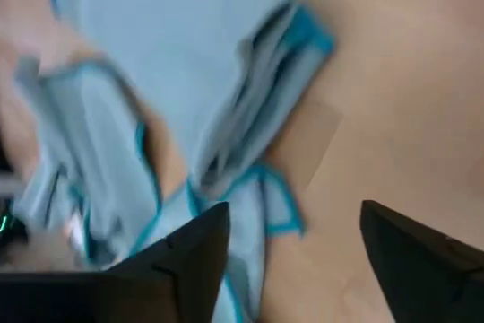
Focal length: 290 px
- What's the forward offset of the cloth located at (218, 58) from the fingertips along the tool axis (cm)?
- Estimated 7.3 cm.
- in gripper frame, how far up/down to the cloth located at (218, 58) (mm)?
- It's 54 mm up.
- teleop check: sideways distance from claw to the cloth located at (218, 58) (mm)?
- Maybe 37 mm left.
